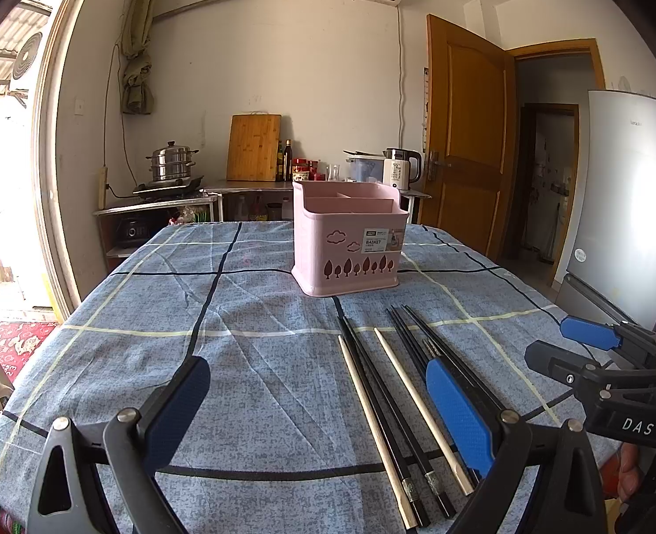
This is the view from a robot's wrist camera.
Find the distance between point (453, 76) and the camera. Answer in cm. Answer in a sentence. Seen from the camera, point (453, 76) lies at a depth of 120 centimetres.
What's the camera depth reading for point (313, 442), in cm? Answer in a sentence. Looking through the camera, point (313, 442) is about 16 centimetres away.
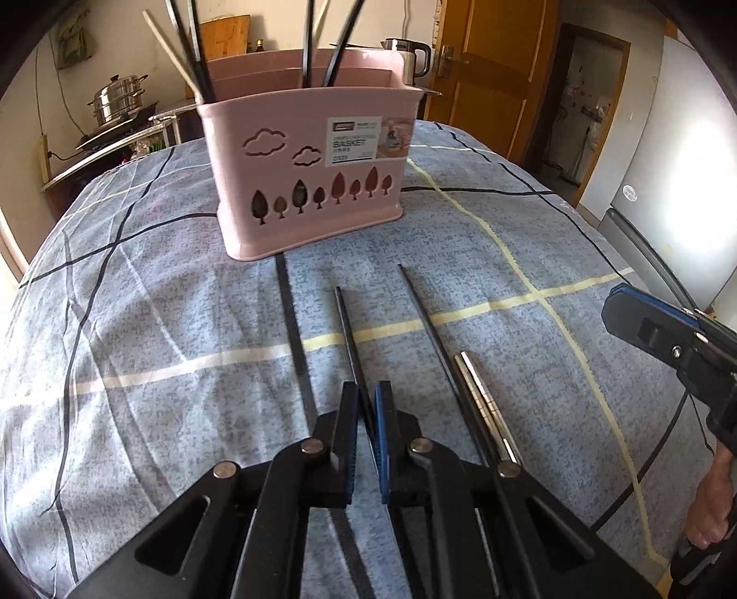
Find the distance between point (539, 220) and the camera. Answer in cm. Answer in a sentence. Seen from the camera, point (539, 220) lies at a depth of 25 centimetres.
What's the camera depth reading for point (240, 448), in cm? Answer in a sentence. Looking through the camera, point (240, 448) is about 10 centimetres away.
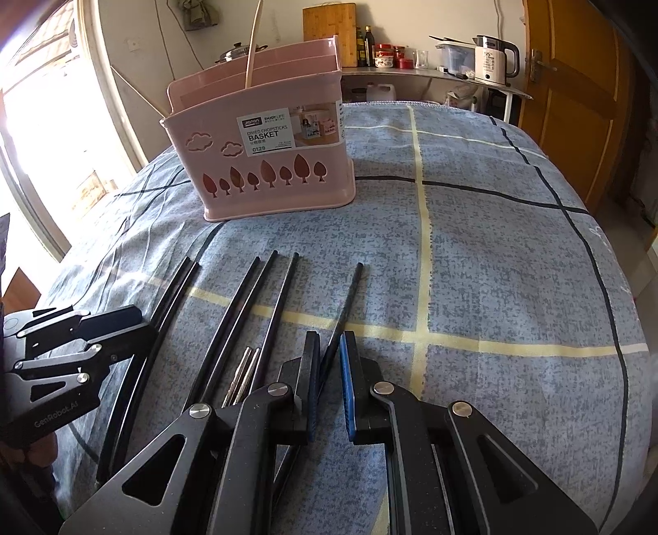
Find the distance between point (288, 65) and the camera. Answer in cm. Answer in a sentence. Seen from the camera, point (288, 65) lies at a depth of 14 centimetres.
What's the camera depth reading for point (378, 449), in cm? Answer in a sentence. Looking through the camera, point (378, 449) is about 9 centimetres away.
